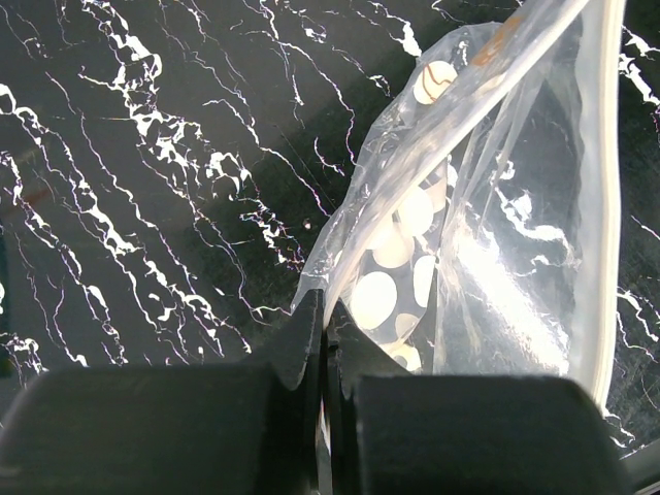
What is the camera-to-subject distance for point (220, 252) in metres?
0.365

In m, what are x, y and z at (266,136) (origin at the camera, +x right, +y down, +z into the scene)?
(-0.057, -0.100, 0.350)

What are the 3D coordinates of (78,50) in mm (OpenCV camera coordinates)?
(-245, -195, 386)

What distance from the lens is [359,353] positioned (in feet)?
0.294

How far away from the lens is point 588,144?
32.9cm

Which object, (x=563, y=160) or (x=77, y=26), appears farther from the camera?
(x=77, y=26)

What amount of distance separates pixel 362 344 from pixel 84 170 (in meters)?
0.401

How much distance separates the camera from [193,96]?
36.2cm

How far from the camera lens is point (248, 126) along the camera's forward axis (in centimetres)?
35.3

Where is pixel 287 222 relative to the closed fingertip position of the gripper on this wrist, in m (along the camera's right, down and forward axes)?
(-0.037, -0.044, 0.200)

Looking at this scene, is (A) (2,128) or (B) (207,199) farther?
(A) (2,128)

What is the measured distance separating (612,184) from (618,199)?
1.5 cm

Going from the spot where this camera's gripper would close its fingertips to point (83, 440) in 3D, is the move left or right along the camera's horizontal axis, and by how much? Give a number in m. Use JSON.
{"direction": "left", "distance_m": 0.017}

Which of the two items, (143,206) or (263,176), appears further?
(143,206)

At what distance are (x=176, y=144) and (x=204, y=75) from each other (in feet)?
0.219

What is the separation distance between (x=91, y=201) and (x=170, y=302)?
0.424 ft

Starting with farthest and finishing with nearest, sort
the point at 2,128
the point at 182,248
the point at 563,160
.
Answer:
1. the point at 2,128
2. the point at 182,248
3. the point at 563,160

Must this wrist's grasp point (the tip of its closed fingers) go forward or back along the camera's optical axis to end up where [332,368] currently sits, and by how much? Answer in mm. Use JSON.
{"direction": "back", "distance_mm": 69}

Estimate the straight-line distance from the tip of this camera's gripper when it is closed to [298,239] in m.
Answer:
0.203

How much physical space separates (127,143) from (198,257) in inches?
5.11

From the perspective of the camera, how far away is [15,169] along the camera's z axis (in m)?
0.409

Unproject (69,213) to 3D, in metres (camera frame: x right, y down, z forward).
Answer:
(-0.262, -0.037, 0.398)

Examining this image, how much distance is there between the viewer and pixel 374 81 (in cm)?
32.7

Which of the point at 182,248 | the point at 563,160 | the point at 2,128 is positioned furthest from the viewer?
the point at 2,128

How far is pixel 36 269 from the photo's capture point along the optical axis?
1.347ft

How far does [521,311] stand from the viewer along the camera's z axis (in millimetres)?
338

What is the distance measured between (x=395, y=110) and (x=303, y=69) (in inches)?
3.39
